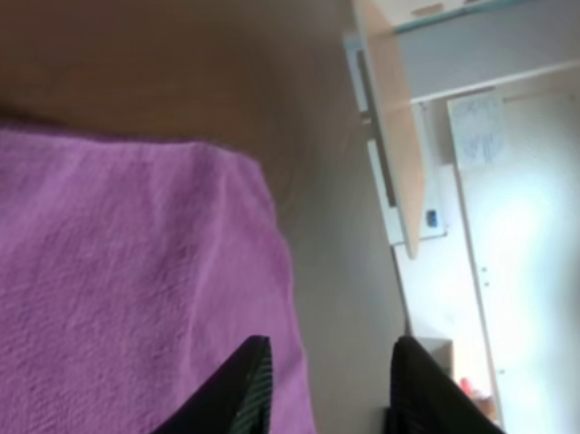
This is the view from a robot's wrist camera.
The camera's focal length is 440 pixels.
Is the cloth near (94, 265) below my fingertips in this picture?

no

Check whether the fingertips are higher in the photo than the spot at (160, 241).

no

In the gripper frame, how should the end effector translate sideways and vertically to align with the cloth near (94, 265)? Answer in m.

0.098 m left, 0.031 m down

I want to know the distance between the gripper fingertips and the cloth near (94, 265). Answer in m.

0.131 m

